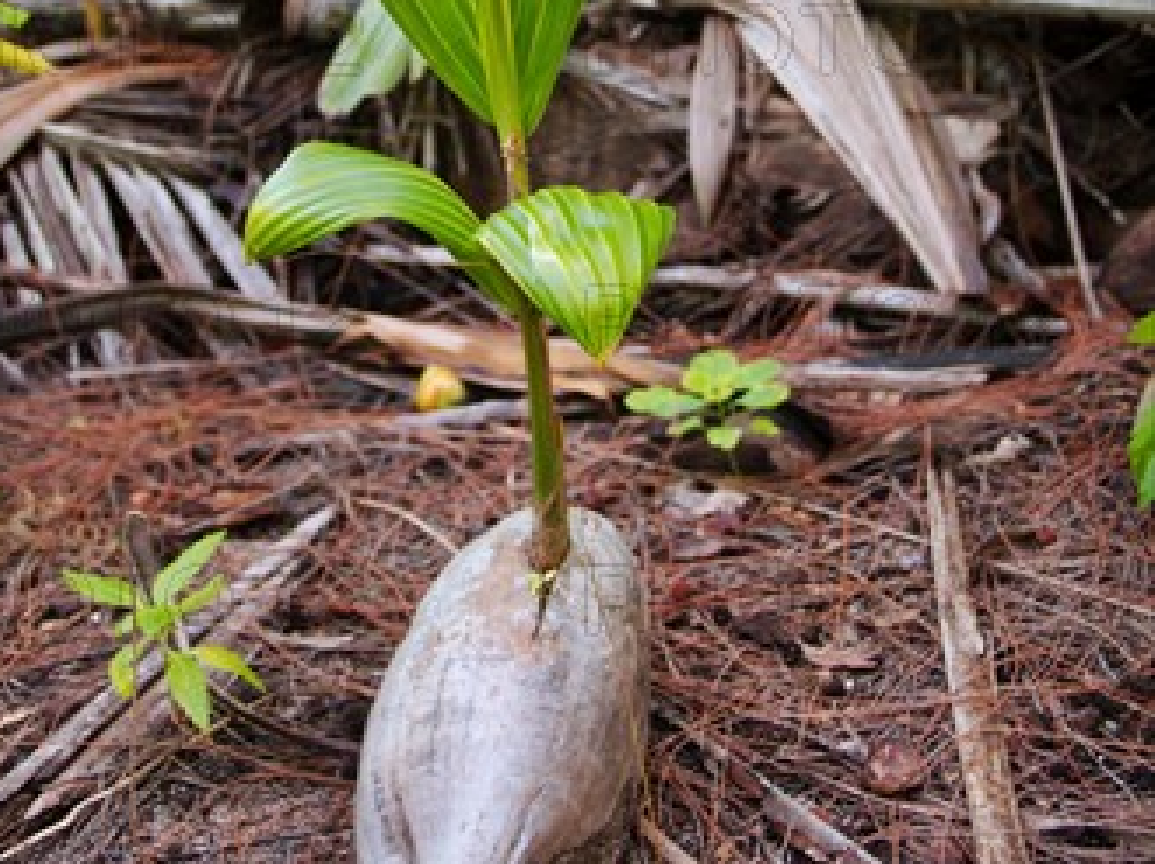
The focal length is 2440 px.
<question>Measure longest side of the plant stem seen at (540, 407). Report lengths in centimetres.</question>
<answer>Around 21.6 centimetres.</answer>
